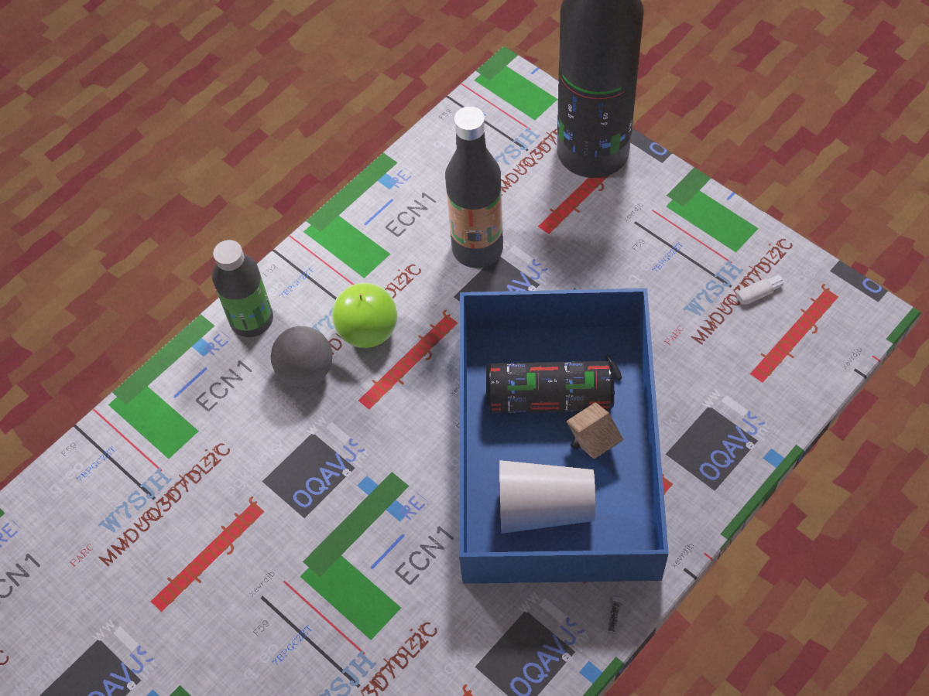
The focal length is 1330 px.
> distance from camera to the bottle located at (241,290)? Answer in a sentence.
The bottle located at (241,290) sits about 1.41 m away.
> What's the distance to the can located at (549,387) from the camera position? Tell me briefly.
1.39 m.
> Please verify whether the lens is less than 2 m from the surface at (803,225).
no
